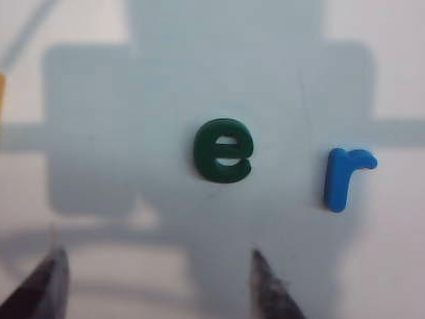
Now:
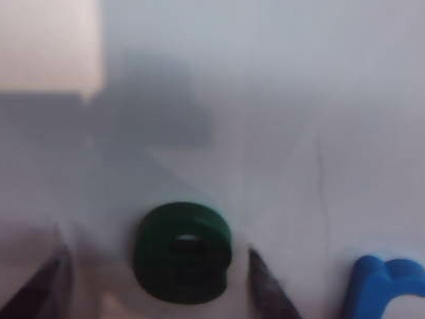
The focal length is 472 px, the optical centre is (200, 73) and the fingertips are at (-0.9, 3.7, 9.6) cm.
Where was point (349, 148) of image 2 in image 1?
[317, 75]
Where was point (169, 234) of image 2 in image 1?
[214, 135]
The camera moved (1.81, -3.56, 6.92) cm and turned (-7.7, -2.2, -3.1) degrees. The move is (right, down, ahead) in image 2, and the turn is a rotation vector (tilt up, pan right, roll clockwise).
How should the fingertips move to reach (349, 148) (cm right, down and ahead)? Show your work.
In image 1: (317, 75)
Lens distortion: small
Corrected for the turn = (317, 75) rotated by (7.7, 2.2, 3.1) degrees = (339, 18)
Disparity in y = 18 - 148 = -130 px
Pixels from centre = 18 - 73 = -55 px
Depth = (focal length * move down - pixels from centre * move ahead) / disparity = (472 * (-3.56) - (-55) * 6.92) / (-130) = (-1680.32 - (-380.6)) / (-130) = -1299.72 / (-130) = 10.0 cm
Right of the camera = (x - centre x) * depth / focal length = (349 - 200) * 10.0 / 472 = 3.2 cm
Down from the camera = (y - centre y) * depth / focal length = (148 - 73) * 10.0 / 472 = 1.6 cm
From the fingertips = (right, down, depth) - fingertips = (3.2, 1.6, 10.0) - (-0.9, 3.7, 9.6) = (4.1, -2.1, 0.4) cm
Between the fingers? no
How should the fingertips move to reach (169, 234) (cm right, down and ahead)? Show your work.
In image 1: (214, 135)
Lens distortion: small
Corrected for the turn = (214, 135) rotated by (7.7, 2.2, 3.1) degrees = (230, 72)
Disparity in y = 72 - 234 = -162 px
Pixels from centre = 72 - 73 = -1 px
Depth = (focal length * move down - pixels from centre * move ahead) / disparity = (472 * (-3.56) - (-1) * 6.92) / (-162) = (-1680.32 - (-6.92)) / (-162) = -1673.4 / (-162) = 10.3 cm
Right of the camera = (x - centre x) * depth / focal length = (169 - 200) * 10.3 / 472 = -0.7 cm
Down from the camera = (y - centre y) * depth / focal length = (234 - 73) * 10.3 / 472 = 3.5 cm
From the fingertips = (right, down, depth) - fingertips = (-0.7, 3.5, 10.3) - (-0.9, 3.7, 9.6) = (0.2, -0.2, 0.7) cm
Between the fingers? maybe
